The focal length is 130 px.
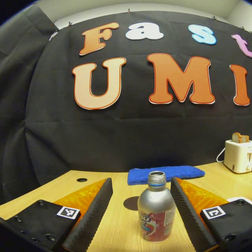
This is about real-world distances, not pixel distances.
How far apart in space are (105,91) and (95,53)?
229mm

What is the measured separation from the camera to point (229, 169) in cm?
36.9

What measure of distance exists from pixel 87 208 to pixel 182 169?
431 millimetres

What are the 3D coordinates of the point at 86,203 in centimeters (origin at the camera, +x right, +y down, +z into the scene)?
(-3.7, 7.7, 8.8)

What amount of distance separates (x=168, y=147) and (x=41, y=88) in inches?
26.69

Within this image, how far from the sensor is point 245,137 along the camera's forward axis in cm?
33.7

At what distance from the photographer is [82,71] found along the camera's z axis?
49.1 cm

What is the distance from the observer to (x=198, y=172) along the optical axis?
1.221ft

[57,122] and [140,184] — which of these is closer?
[140,184]

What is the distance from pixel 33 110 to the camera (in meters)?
0.509

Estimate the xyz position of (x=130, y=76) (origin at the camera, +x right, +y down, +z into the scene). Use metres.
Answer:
(0.013, -0.224, 0.472)

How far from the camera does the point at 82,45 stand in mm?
490

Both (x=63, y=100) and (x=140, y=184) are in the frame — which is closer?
(x=140, y=184)

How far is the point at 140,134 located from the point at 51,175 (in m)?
0.511

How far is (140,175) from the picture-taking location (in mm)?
416

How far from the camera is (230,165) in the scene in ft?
1.200

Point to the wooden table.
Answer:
(242,185)
